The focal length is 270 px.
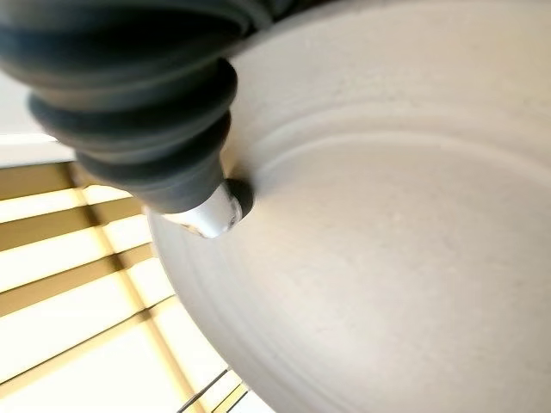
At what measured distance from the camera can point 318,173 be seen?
113 mm

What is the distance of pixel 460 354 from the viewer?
0.12m

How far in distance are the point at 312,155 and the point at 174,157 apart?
0.207 ft

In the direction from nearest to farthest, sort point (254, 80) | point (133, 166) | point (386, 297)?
1. point (133, 166)
2. point (254, 80)
3. point (386, 297)

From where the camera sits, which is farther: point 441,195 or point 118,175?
point 441,195

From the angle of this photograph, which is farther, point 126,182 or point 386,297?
point 386,297

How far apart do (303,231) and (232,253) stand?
0.140 feet

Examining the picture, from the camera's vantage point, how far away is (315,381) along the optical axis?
0.16 meters

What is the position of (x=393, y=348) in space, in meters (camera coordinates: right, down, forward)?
(0.065, 0.064, 0.135)

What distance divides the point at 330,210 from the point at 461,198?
0.05 meters

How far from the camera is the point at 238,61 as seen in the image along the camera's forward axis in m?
0.09

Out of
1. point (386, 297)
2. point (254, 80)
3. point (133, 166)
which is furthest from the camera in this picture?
point (386, 297)

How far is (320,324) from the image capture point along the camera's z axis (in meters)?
0.15

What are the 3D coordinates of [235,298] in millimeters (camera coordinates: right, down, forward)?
(-16, 46, 160)

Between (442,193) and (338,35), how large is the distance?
0.06 meters

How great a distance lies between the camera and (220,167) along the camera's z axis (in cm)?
8.3

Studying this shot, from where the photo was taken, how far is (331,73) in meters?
0.08

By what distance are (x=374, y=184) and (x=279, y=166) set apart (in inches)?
1.55

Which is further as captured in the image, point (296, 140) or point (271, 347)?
point (271, 347)

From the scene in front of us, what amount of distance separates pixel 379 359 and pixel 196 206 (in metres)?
0.12

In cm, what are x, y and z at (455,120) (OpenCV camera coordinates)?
(5.6, -2.9, 7.9)

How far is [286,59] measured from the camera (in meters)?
0.09

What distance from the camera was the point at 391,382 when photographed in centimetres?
13.9
